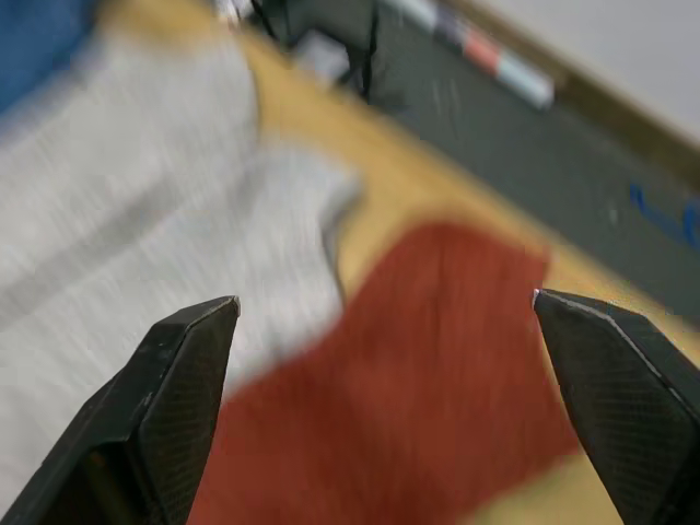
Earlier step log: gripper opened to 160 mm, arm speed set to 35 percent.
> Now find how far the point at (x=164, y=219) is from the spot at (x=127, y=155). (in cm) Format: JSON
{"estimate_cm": 4.2}
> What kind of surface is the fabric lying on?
A yellowish-tan, wood-like surface
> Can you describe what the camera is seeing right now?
The view is blurry and looks down past two dark gripper fingers at several pieces of fabric, including a light grey one and a rusty red one. They lie on a yellowish-tan surface, with some blue at the top left corner. Beyond the surface's edge is a dark grey area with a few blurry items, such as a striped strip and something bright blue.
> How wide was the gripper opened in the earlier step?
The gripper was opened to 160 mm.
